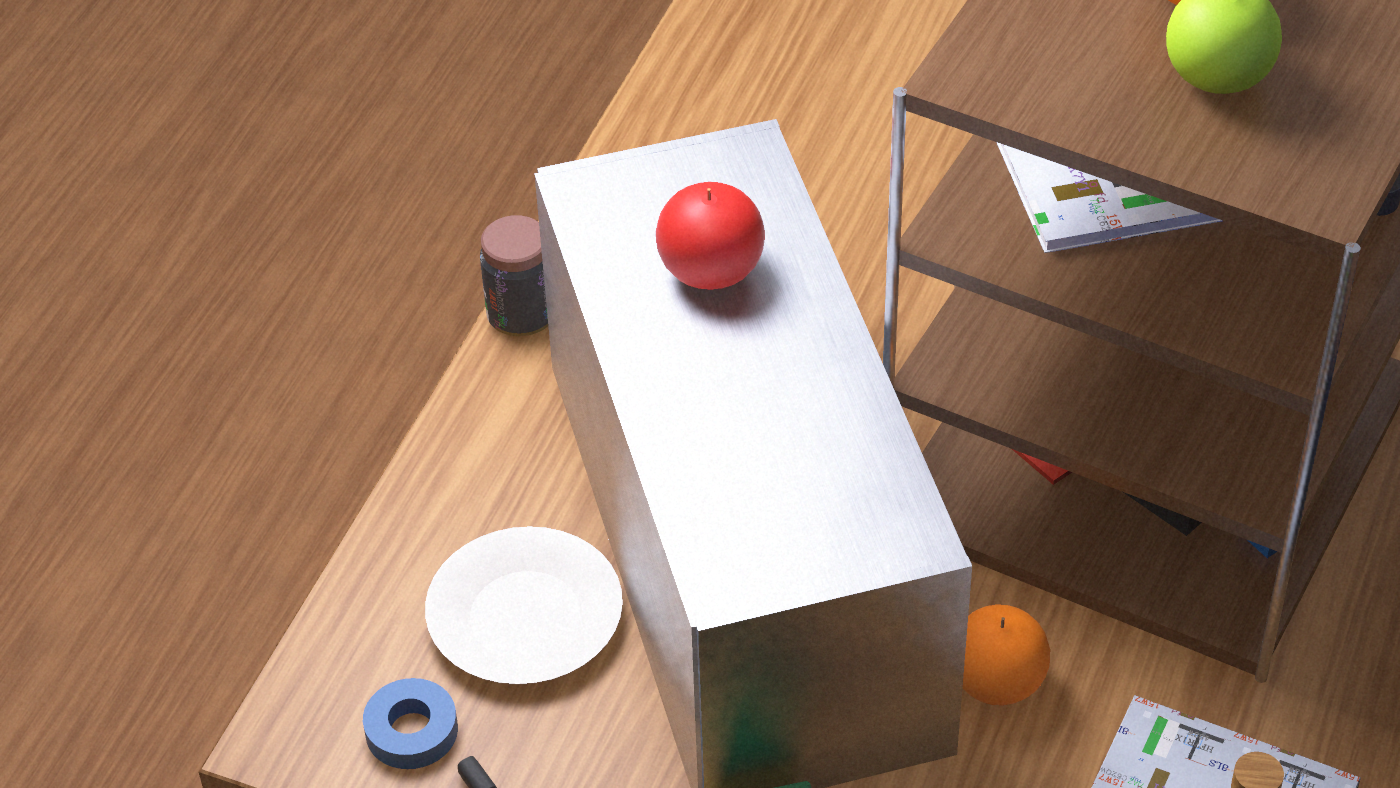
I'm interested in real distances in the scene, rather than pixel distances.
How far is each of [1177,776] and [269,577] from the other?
1.277m

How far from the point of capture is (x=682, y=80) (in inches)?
102.16

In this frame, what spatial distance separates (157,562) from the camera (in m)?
3.010

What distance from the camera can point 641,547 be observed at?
2.052 meters

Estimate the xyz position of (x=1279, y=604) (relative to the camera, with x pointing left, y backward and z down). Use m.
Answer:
(-0.424, -2.055, 0.154)

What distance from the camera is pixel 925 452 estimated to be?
2.267m

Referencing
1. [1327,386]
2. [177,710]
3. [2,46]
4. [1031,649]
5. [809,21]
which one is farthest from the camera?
[2,46]

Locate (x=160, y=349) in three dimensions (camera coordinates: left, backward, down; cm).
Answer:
(61.8, -321.8, -5.1)

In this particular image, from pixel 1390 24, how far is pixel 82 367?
5.741 ft

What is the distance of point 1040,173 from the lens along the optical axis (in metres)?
2.033

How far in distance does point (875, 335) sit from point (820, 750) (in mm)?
463

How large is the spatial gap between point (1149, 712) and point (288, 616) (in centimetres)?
119.4

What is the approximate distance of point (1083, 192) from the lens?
2019 millimetres

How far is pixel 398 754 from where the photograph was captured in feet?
6.820

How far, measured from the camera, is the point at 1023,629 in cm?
208.2

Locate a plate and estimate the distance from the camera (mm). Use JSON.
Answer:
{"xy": [523, 605], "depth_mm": 2187}

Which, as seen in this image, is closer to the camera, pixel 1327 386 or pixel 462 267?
pixel 1327 386
